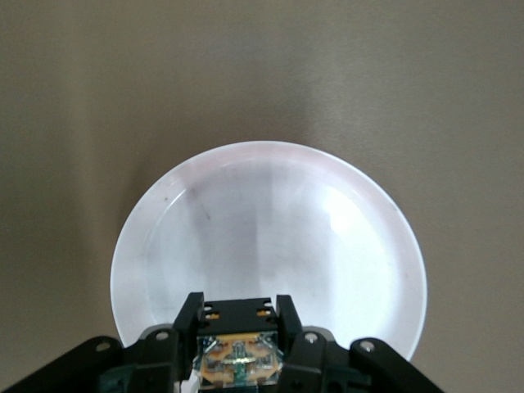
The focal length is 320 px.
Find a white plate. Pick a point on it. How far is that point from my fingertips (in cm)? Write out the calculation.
Where the fingertips would meet: pixel (243, 313), depth ~ 16.4 cm
White plate: pixel (251, 219), depth ~ 19.3 cm
Forward = object depth - fingertip depth = 19.3 - 16.4 = 2.9 cm
Right of the fingertips ~ 0.3 cm
Down from the fingertips ~ -4.7 cm
Total distance = sqrt(forward**2 + right**2 + down**2) = sqrt(2.9**2 + 0.3**2 + (-4.7)**2) = 5.5 cm
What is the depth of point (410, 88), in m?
0.181
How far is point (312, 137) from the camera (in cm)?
18.8
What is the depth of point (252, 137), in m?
0.189
